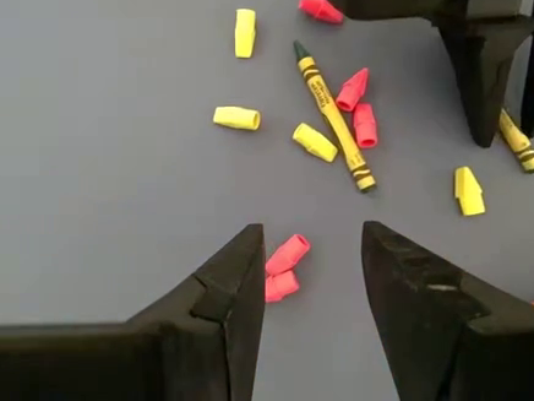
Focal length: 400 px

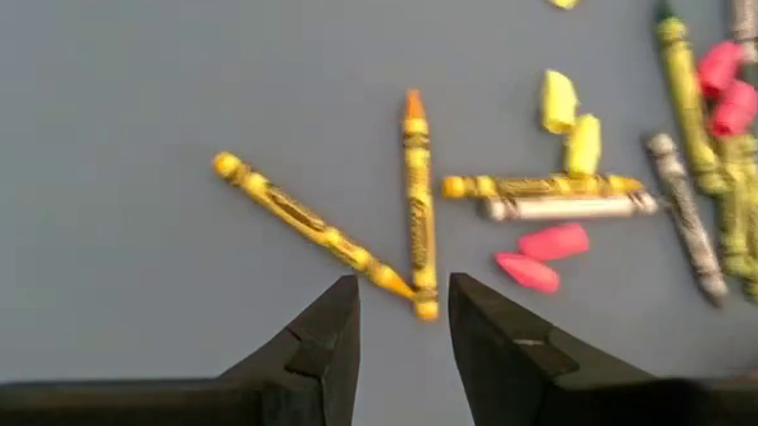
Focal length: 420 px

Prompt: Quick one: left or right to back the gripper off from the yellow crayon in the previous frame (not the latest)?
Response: left

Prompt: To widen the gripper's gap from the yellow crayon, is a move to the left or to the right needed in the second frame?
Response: right

